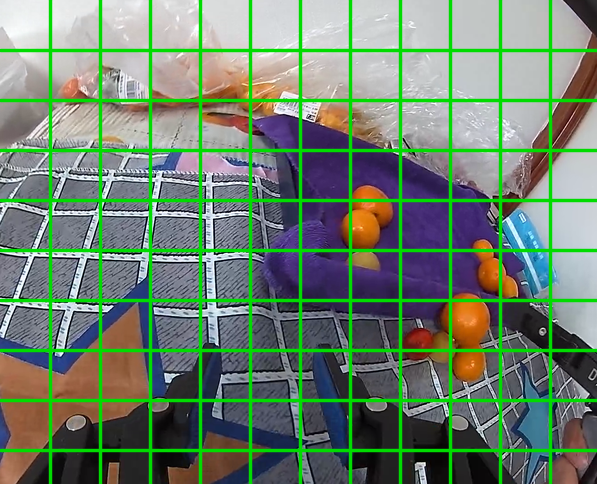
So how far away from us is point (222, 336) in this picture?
5.6 in
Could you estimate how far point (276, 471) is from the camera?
4.1 in
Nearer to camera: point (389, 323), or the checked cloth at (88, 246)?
The checked cloth at (88, 246)
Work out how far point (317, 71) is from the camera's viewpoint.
13.4 in
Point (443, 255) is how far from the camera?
11.5 in
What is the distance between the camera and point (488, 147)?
13.6 in
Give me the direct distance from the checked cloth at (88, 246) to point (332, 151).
10.3 in
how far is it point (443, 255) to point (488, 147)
8.5 in
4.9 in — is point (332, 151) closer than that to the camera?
No
